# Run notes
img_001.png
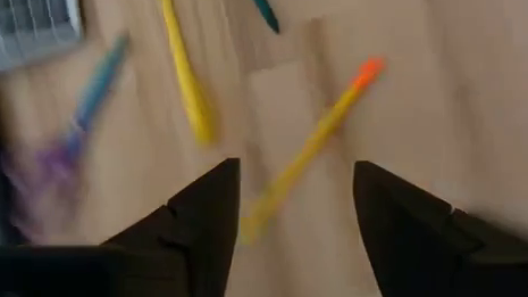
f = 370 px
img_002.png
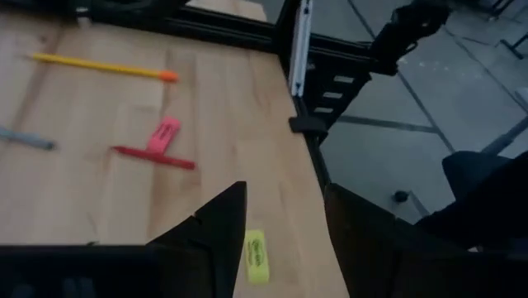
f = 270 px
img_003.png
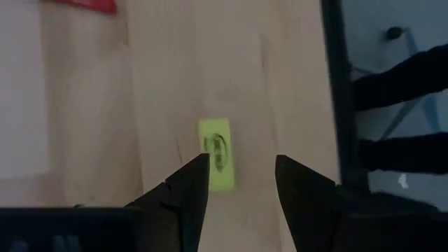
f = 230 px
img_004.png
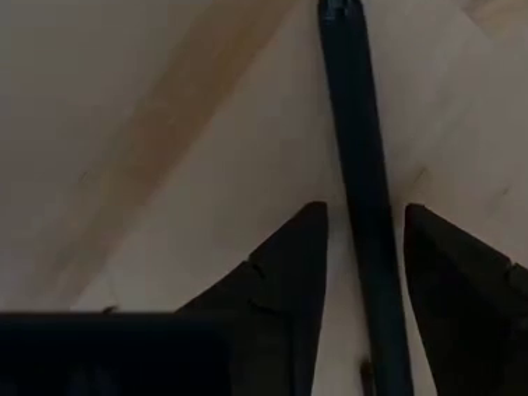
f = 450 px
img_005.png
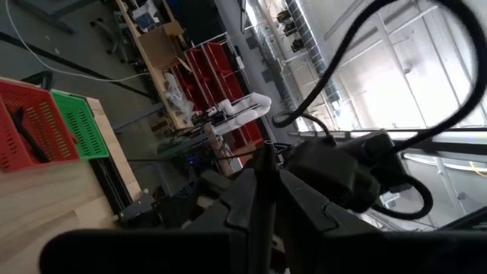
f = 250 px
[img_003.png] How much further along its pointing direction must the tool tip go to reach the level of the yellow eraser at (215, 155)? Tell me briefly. 0.047 metres along the approach axis.
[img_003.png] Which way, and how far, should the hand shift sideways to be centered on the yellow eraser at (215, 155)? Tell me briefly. Probably 0.017 metres left.
